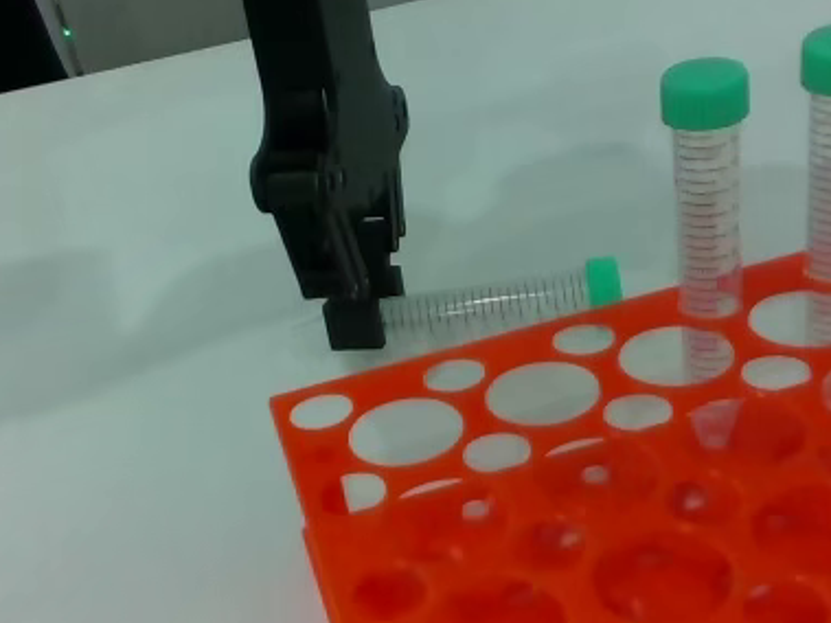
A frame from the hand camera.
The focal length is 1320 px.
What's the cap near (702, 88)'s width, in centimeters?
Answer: Somewhere near 2.2 centimeters.
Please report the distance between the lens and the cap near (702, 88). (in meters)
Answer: 0.336 meters.
